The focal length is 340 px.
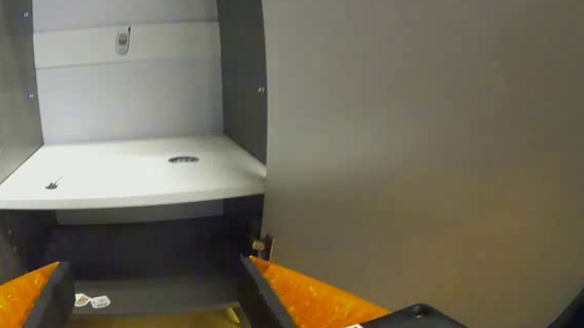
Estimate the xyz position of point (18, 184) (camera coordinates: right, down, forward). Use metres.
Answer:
(-0.321, 0.041, 0.298)

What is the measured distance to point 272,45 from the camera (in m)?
0.352

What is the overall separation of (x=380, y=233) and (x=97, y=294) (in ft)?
1.303

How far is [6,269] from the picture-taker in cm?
28.9

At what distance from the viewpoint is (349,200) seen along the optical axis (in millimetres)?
293

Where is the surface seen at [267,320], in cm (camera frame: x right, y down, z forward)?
(-0.3, 6.7, 11.5)

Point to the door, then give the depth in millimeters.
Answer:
(415, 80), 213 millimeters

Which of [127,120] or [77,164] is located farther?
[127,120]

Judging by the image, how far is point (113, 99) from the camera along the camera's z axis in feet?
1.548

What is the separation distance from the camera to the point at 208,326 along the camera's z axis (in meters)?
0.503

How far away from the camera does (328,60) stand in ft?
0.932

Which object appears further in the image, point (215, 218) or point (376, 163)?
point (215, 218)

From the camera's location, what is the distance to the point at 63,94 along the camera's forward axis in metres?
0.427

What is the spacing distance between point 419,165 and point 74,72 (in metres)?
0.507

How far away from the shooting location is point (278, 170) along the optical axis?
0.386 meters

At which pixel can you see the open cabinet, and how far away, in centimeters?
(127,80), 47.4 centimeters

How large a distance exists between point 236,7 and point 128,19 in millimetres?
190

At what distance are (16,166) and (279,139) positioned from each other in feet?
1.147

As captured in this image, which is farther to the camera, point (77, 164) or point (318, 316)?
point (77, 164)
